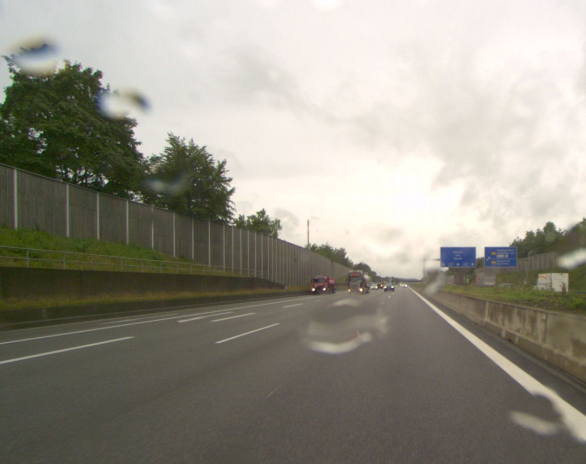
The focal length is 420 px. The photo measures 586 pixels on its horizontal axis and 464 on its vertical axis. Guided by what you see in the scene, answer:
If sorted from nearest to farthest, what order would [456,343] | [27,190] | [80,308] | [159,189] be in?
[456,343]
[80,308]
[27,190]
[159,189]

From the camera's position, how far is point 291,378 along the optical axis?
7619 millimetres

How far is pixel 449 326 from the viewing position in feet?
45.4

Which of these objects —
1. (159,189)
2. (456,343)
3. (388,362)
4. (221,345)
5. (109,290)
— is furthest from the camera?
(159,189)

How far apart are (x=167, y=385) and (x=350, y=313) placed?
1626cm

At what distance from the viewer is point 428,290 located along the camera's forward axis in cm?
4719

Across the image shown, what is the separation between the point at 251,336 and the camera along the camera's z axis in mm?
14629

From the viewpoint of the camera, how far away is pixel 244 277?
5166 cm

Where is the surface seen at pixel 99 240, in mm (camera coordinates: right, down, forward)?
(-14107, 994, 37609)

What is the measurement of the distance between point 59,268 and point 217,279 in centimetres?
1755

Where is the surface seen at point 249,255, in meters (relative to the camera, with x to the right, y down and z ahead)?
(-5.09, 3.44, 60.15)

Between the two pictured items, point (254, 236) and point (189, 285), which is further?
point (254, 236)

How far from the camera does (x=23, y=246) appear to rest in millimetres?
28157

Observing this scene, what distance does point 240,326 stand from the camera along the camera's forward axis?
1844cm

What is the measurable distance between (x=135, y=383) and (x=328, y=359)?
3.66m

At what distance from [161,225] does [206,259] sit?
25.1ft

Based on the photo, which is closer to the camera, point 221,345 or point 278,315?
point 221,345

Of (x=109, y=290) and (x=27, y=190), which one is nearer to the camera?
(x=109, y=290)

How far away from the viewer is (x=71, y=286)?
27444mm

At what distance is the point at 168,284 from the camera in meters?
36.6

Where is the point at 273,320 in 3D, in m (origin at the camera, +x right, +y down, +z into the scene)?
(-0.72, 4.31, 20.68)

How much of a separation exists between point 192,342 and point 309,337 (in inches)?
148

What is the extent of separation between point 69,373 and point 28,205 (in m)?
26.1
